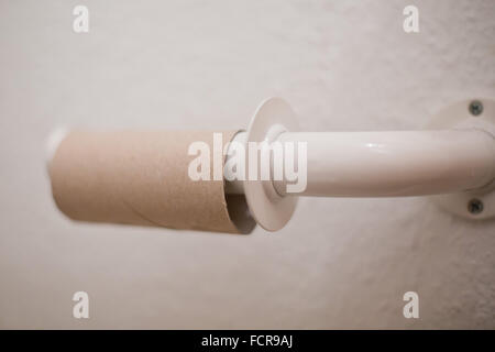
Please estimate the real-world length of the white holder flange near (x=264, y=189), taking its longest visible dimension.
~0.06 m
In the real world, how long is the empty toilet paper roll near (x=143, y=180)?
~0.09 m
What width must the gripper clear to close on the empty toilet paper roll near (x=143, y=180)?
~0.04 m
